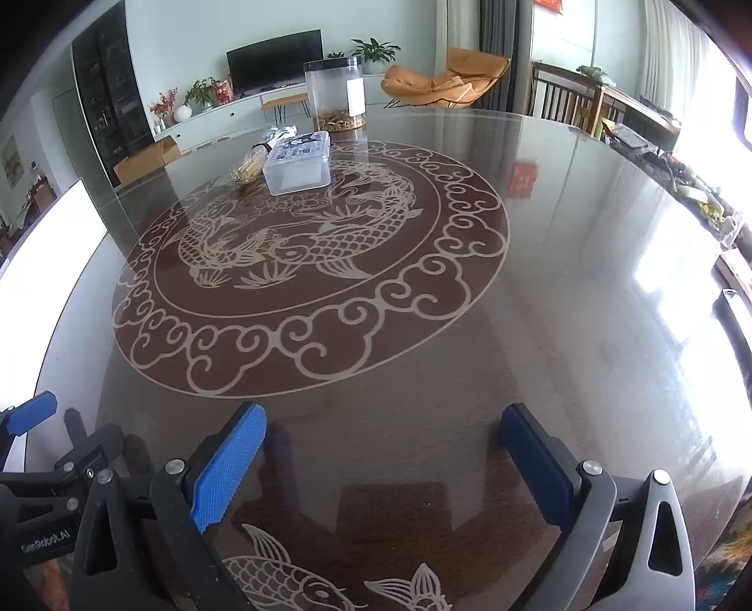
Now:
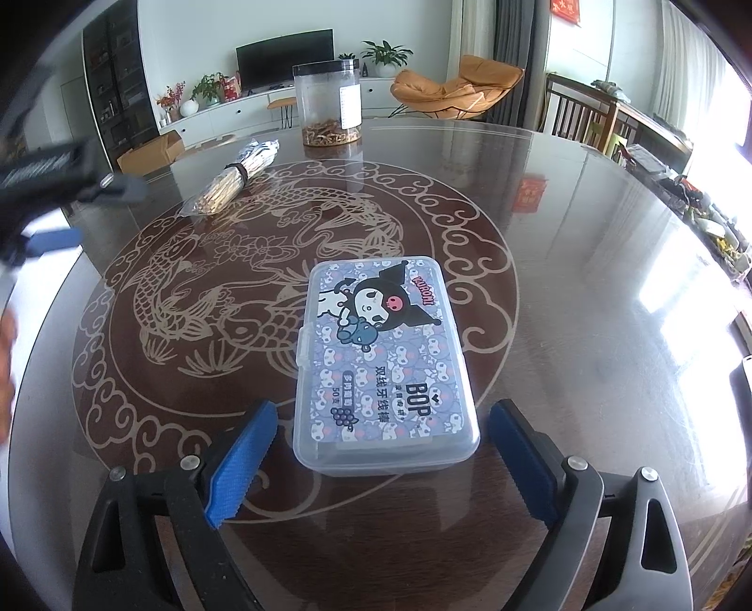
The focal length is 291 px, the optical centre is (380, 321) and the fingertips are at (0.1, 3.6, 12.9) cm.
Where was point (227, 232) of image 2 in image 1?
[263, 195]
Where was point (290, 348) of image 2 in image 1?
[335, 260]
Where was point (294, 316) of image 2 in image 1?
[336, 240]
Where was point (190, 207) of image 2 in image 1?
[223, 180]
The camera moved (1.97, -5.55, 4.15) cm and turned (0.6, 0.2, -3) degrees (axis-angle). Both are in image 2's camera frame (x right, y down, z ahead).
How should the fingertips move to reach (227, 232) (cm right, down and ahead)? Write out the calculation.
Match in image 1: (263, 195)
Lens distortion: too large to triangulate
Estimated depth ≈ 22.0 cm
Right of the camera ≈ -13.3 cm
Down from the camera ≈ -7.8 cm
From the fingertips = (right, down, depth) - fingertips = (-13.3, -7.8, 22.0) - (0.1, 3.6, 12.9) = (-13.4, -11.4, 9.1) cm
Between the fingers? no
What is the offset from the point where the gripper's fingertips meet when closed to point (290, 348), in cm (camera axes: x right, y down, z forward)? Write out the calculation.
Match in image 1: (335, 260)
Lens distortion: small
With the camera's turn undone = (335, 260) rotated by (-0.6, -0.2, 3) degrees = (337, 261)
Parallax in y = 261 - 348 = -87 px
Pixels from centre = 261 - 321 = -60 px
Depth = (focal length * move down - pixels from centre * move ahead) / parallax = (291 * (-5.55) - (-60) * 4.15) / (-87) = (-1615.05 - (-249)) / (-87) = -1366.05 / (-87) = 15.7 cm
Right of the camera ≈ -5.1 cm
Down from the camera ≈ 1.5 cm
From the fingertips = (right, down, depth) - fingertips = (-5.1, 1.5, 15.7) - (0.1, 3.6, 12.9) = (-5.2, -2.1, 2.8) cm
Between the fingers? no
